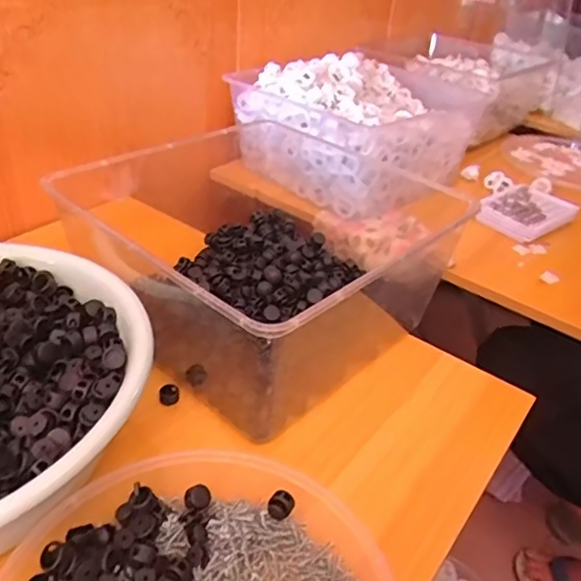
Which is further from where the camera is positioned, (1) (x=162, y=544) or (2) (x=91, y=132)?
(2) (x=91, y=132)

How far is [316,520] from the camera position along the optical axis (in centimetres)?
37.8

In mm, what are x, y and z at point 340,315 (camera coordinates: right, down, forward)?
(52, 26, 574)

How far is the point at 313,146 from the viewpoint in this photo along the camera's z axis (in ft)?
2.43

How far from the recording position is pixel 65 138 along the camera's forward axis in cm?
72.1

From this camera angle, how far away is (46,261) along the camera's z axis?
0.49 meters

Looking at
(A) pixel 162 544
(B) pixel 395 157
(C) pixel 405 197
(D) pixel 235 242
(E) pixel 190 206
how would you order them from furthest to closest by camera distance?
(E) pixel 190 206 > (C) pixel 405 197 > (B) pixel 395 157 > (D) pixel 235 242 > (A) pixel 162 544

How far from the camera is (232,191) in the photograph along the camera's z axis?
88.7 centimetres

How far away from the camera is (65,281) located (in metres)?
0.49

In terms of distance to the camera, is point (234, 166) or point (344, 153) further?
point (234, 166)

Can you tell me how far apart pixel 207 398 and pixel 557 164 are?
84.0 cm

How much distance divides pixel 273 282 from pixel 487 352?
0.36m

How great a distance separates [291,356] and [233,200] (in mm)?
439

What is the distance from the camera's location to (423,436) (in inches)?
18.60

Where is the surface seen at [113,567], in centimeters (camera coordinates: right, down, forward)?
(-10.9, 17.0, 34.3)

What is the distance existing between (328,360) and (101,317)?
21.1cm

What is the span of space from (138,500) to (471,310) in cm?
81.2

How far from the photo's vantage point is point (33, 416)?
36.8 cm

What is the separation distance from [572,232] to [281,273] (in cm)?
52.4

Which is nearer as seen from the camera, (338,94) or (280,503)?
(280,503)

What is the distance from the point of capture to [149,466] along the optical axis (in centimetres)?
38.7

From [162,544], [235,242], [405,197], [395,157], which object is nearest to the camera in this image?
[162,544]

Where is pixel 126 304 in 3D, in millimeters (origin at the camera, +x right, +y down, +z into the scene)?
(-131, 11, 446)
